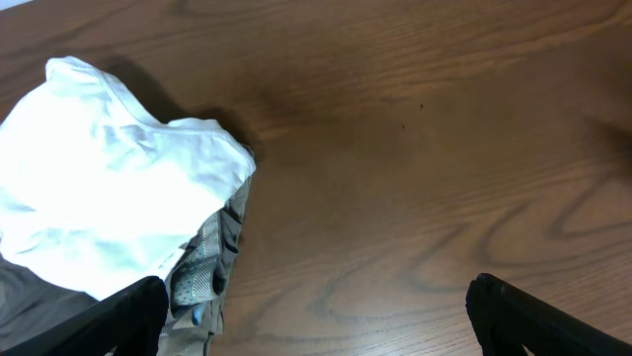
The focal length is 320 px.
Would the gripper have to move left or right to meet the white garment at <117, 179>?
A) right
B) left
B)
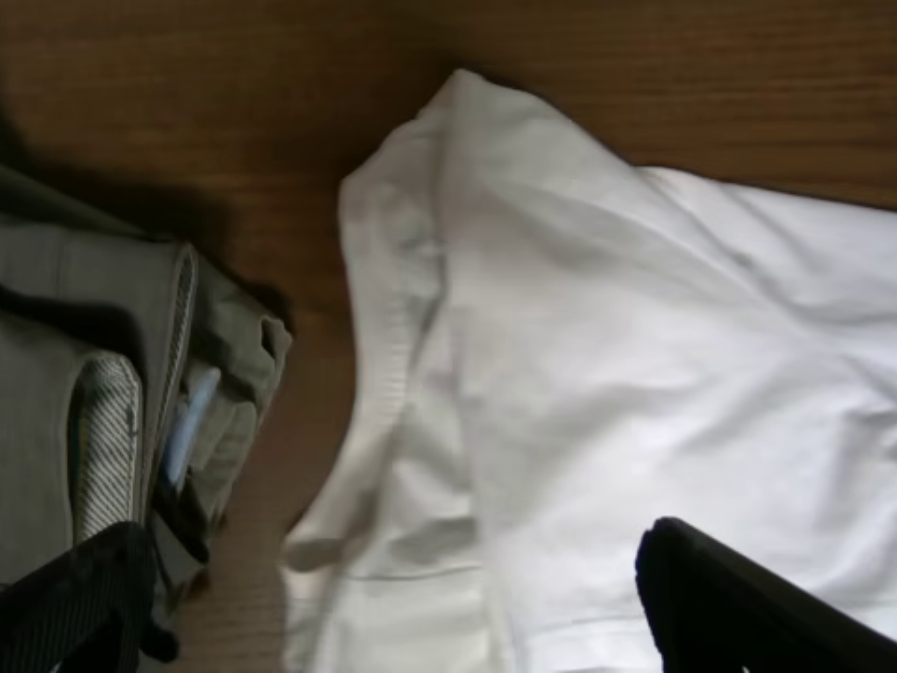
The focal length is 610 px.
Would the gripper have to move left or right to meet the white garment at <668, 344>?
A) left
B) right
B)
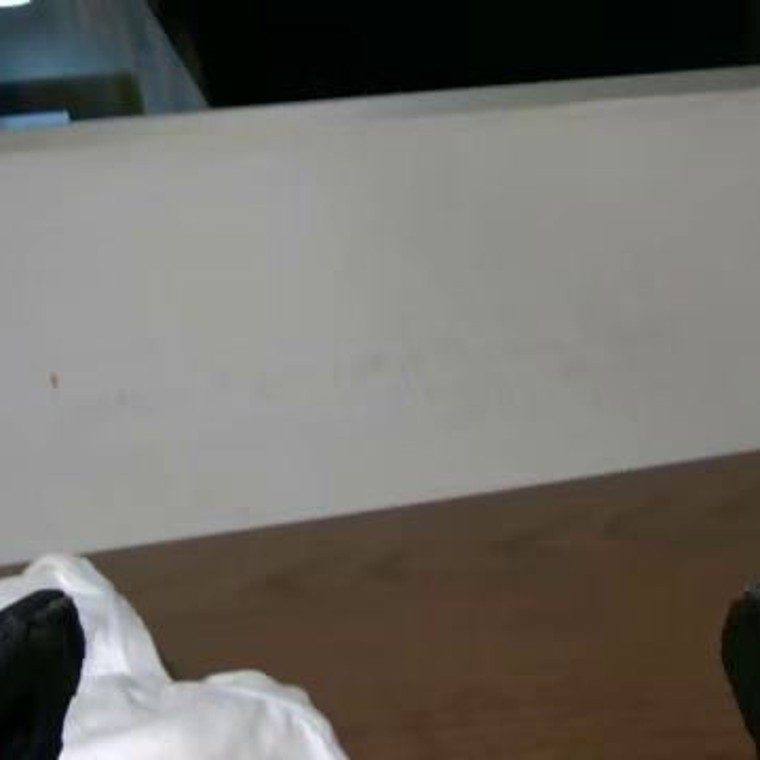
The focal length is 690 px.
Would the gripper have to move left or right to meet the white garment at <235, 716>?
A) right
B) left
B)
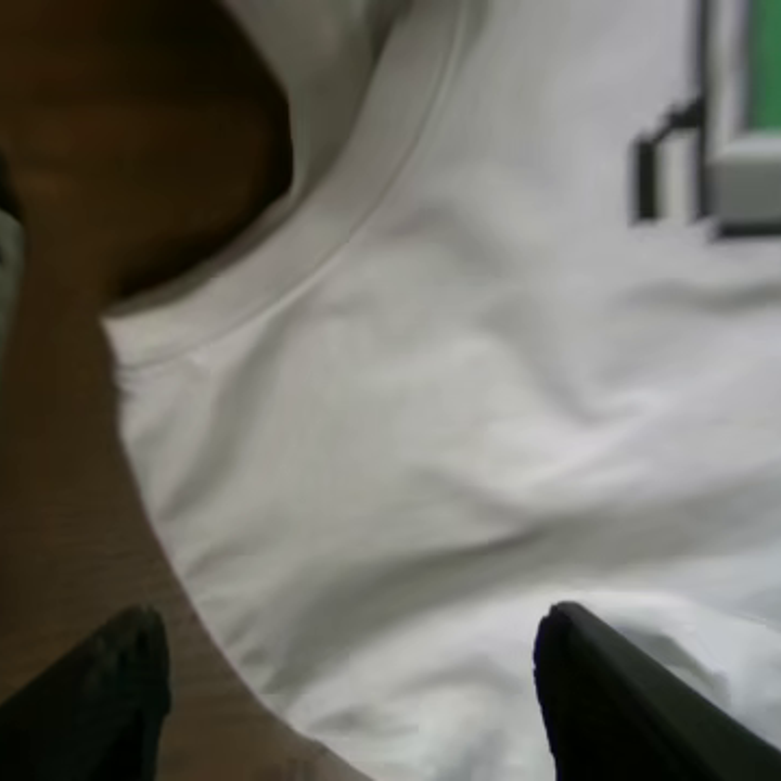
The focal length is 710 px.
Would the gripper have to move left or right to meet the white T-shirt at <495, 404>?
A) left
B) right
B)
